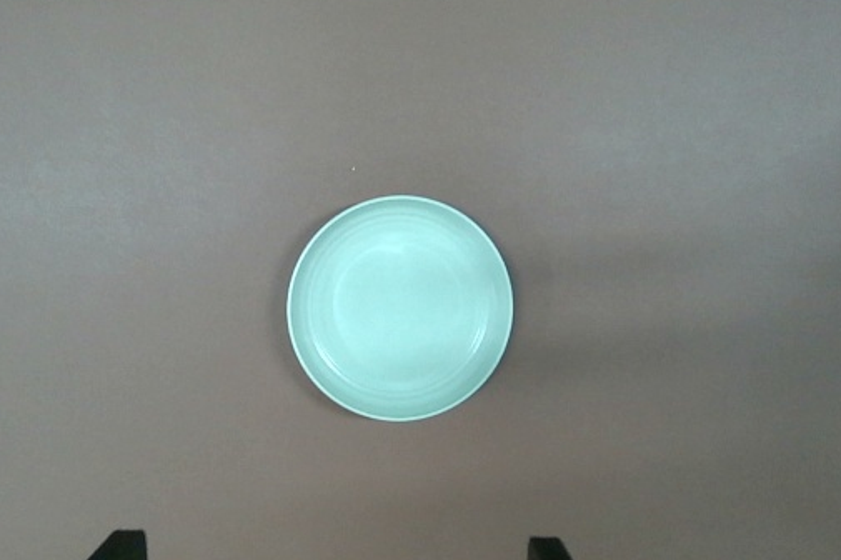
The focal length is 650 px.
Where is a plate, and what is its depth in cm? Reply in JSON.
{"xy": [400, 297], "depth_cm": 53.3}
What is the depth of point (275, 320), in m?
0.539
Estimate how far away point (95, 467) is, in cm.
55.5
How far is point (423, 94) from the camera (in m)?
0.508
